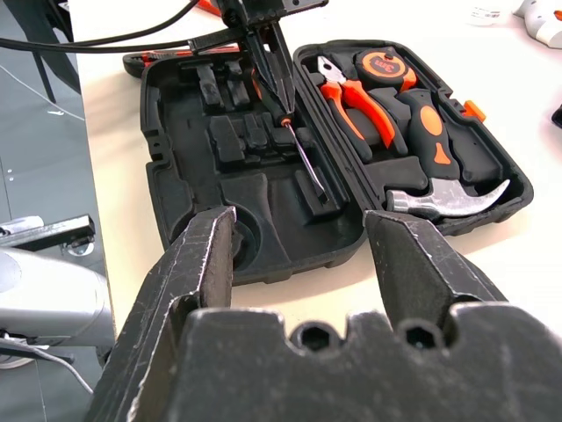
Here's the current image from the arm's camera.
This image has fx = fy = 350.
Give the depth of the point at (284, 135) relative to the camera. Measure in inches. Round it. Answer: From the lens, the point at (284, 135) is about 11 inches away.
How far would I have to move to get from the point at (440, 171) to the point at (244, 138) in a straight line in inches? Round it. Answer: Between the point at (440, 171) and the point at (244, 138), the distance is 6 inches.
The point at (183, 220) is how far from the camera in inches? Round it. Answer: Looking through the camera, the point at (183, 220) is about 9 inches away.
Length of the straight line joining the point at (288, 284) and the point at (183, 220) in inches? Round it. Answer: The point at (288, 284) and the point at (183, 220) sit about 3 inches from each other.
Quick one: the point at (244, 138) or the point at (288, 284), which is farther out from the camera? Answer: For the point at (288, 284) versus the point at (244, 138), the deeper object is the point at (244, 138).
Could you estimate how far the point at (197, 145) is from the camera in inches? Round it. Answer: The point at (197, 145) has a depth from the camera of 12 inches.
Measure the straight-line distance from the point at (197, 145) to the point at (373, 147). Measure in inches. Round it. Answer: The estimated distance from the point at (373, 147) to the point at (197, 145) is 6 inches.
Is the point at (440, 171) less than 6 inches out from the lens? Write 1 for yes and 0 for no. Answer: 0
